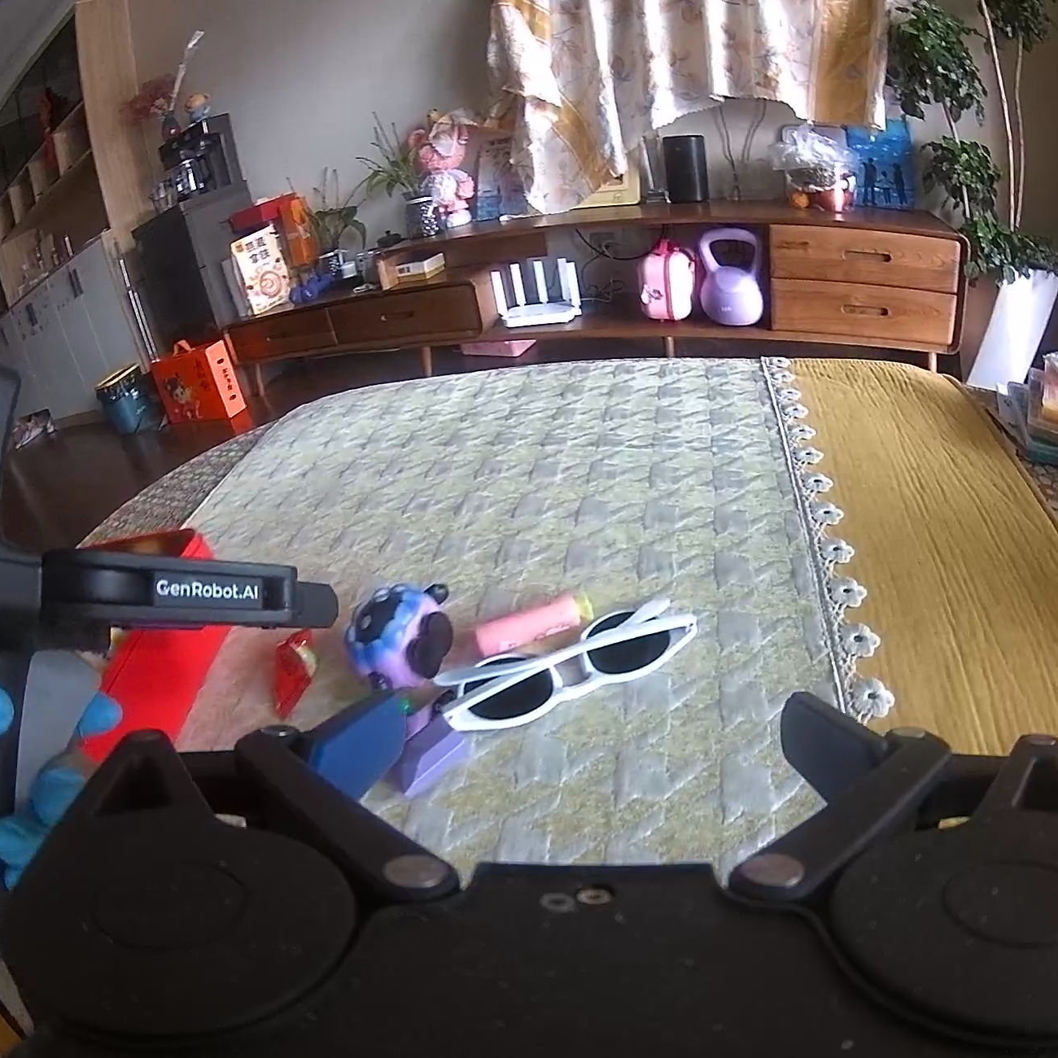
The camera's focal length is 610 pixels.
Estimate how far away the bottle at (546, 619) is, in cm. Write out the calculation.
Physical size ≈ 6.1 cm
Endpoints: (476, 644), (590, 604)
Size in pixels = √((590 − 476)² + (644 − 604)²) = 121 px
Distance = focal length × physical size / size in pixels = 610 × 6.1 / 121 = 30.8 cm
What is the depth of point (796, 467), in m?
0.401
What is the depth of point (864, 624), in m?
0.288
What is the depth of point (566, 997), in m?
0.041
